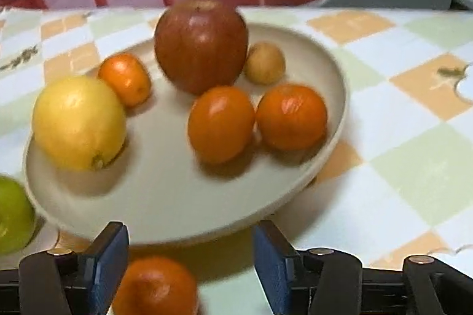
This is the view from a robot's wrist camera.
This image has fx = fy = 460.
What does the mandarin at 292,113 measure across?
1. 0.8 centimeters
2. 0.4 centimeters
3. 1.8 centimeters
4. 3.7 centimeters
4
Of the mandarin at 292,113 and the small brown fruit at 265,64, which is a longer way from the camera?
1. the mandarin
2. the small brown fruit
2
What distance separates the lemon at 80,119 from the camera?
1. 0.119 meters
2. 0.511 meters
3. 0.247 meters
3
